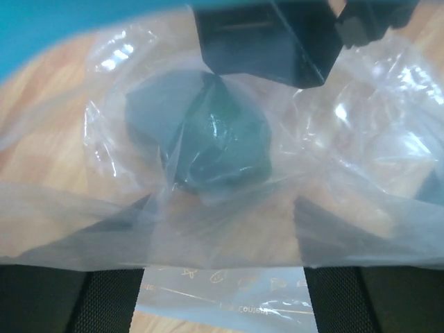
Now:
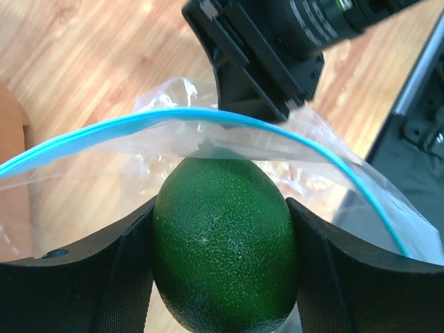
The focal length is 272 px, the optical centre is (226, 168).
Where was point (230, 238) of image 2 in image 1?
moved
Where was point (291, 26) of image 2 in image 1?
moved
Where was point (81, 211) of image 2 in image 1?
[27, 221]
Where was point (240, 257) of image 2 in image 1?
moved
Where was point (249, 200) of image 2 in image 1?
moved
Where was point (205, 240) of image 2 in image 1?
moved
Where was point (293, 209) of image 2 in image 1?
on the gripper
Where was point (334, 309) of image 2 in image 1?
on the gripper
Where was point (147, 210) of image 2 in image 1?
on the gripper
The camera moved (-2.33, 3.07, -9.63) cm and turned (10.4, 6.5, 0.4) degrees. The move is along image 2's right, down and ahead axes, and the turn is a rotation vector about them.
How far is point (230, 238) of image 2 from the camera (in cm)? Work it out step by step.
Same point in image 1: it moved, so can't triangulate
Depth by eye ≈ 9.4 cm
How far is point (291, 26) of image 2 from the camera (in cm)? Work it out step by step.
Same point in image 1: it moved, so can't triangulate
Depth by eye ≈ 14.6 cm
